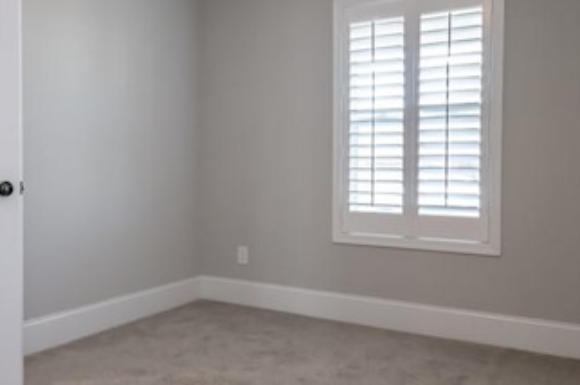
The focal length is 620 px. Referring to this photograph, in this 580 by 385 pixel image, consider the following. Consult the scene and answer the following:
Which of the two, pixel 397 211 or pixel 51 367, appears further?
pixel 397 211

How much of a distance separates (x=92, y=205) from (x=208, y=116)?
1350 mm

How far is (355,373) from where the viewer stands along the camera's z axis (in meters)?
3.29

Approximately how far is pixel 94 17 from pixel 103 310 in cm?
190

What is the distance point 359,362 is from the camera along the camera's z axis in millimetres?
3462

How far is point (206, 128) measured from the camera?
4.84 m

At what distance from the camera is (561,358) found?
146 inches

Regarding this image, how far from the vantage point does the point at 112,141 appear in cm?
400

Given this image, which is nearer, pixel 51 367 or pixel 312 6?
pixel 51 367

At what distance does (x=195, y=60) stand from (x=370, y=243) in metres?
1.95

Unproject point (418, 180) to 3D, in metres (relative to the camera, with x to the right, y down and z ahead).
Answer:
(0.78, -0.08, 4.05)

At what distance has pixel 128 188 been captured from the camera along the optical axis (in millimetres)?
4162

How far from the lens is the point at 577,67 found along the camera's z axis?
369 cm

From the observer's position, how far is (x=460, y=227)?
13.1ft

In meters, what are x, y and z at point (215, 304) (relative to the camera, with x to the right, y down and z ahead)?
(-0.57, 0.85, 4.65)

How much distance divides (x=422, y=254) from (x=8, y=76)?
2715mm

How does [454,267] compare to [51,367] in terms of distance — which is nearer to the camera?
[51,367]

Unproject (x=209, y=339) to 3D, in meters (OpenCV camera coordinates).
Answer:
(-0.50, 0.90, 3.77)

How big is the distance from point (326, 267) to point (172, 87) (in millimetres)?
1737

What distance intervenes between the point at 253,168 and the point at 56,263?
5.54 ft

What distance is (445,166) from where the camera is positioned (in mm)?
3975
